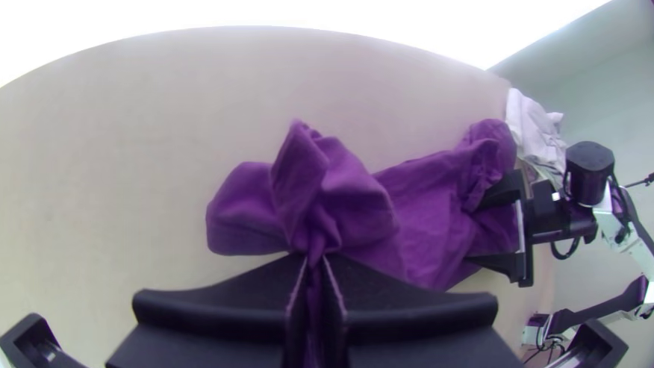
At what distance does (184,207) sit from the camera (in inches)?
7.68

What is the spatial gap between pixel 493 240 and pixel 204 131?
0.395 meters

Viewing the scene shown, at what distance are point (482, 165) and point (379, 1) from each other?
1.484 ft

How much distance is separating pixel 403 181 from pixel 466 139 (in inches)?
7.34

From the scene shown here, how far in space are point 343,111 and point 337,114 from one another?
1.1 centimetres

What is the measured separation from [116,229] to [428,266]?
1.003ft

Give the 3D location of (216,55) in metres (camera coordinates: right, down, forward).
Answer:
(-0.116, -0.139, 0.234)

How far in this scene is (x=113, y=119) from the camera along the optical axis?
0.175m

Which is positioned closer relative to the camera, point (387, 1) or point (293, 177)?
point (293, 177)

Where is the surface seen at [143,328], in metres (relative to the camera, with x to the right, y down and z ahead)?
(-0.035, 0.028, 0.035)

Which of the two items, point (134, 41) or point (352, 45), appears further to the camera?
point (352, 45)

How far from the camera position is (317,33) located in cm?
30.0

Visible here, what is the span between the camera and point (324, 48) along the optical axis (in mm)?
298

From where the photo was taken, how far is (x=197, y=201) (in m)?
0.201

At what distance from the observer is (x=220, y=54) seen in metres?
0.236

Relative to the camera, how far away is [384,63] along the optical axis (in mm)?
341

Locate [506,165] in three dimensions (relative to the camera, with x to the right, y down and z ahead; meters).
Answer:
(0.291, -0.031, 0.343)

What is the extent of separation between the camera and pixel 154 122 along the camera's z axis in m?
0.195

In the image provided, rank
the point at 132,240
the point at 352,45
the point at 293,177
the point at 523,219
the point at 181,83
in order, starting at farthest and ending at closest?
1. the point at 352,45
2. the point at 523,219
3. the point at 181,83
4. the point at 132,240
5. the point at 293,177

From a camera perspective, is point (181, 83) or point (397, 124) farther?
point (397, 124)

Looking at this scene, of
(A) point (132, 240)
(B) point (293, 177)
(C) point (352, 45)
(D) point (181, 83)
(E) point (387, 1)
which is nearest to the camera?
(B) point (293, 177)

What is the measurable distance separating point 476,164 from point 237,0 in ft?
1.541

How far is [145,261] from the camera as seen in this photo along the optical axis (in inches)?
6.68
